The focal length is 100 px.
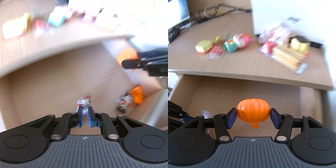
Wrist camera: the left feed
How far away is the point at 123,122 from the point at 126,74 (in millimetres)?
317

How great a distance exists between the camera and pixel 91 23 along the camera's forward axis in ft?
0.77

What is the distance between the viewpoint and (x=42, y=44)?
16.0 centimetres

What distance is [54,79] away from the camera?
0.26 metres

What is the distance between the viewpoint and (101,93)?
0.29 metres

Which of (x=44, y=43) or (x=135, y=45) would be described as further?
(x=135, y=45)

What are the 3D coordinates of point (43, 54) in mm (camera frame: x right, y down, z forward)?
(-82, -60, 178)

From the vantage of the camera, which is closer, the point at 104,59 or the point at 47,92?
the point at 47,92

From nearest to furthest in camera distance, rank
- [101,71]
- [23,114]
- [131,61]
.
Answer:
[131,61], [23,114], [101,71]

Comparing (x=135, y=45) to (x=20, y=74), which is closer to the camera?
(x=20, y=74)

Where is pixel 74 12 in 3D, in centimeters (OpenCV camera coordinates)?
(-2.9, -22.0, 23.8)

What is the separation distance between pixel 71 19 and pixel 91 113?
0.786 feet

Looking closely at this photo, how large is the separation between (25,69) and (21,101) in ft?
0.31

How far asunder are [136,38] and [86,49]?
8.82 inches

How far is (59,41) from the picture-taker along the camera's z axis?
0.17 metres

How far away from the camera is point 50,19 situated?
0.637 feet

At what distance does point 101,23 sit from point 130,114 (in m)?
0.29

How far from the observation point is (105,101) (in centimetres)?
28.0

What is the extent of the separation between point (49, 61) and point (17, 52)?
5.66 inches

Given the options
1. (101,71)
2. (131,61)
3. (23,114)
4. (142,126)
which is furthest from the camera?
(101,71)

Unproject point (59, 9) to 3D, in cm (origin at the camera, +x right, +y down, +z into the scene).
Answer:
(-6.8, -20.3, 20.0)

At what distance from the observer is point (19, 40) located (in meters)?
0.15

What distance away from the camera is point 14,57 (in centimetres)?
14.0
